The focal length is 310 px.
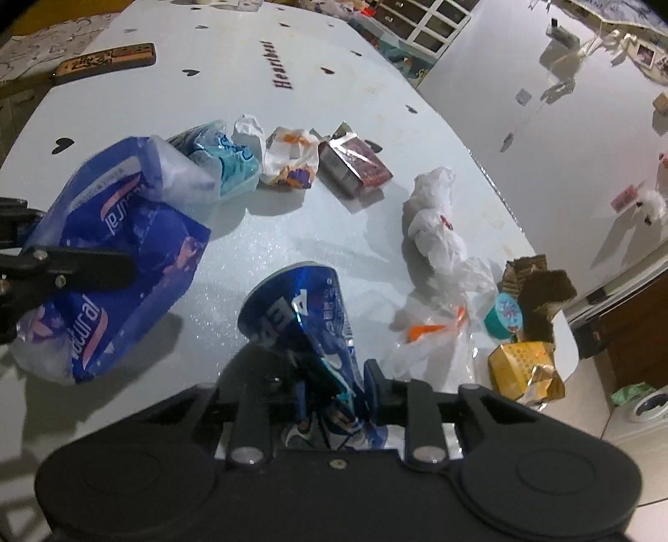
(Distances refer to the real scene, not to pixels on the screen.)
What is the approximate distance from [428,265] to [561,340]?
0.858ft

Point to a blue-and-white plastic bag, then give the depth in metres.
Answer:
(154, 249), 0.131 metres

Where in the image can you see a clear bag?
(443, 334)

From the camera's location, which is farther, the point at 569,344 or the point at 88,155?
the point at 569,344

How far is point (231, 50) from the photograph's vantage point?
38.8 centimetres

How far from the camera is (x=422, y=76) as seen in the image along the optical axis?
1176 mm

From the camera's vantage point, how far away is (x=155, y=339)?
169 millimetres

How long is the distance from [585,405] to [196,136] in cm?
252.5

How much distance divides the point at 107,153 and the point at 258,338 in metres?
0.110

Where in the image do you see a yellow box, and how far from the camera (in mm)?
[522,367], 250 mm

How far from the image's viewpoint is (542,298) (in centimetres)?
30.0

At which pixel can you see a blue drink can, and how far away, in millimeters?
(301, 317), 117 millimeters

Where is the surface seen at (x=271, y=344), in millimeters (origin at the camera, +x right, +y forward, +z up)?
(-28, 123, -22)

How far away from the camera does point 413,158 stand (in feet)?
1.341

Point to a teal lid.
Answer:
(503,321)

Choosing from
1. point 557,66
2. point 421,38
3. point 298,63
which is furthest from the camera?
point 421,38

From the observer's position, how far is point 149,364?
6.30 inches

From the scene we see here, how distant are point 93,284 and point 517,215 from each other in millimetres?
1147

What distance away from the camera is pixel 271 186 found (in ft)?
0.877

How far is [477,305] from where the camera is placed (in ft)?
0.928

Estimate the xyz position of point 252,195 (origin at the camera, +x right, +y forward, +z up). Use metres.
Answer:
(-0.076, 0.254, 0.082)

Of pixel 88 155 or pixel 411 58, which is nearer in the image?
pixel 88 155

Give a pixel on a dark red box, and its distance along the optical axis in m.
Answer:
[355, 167], 0.292 m
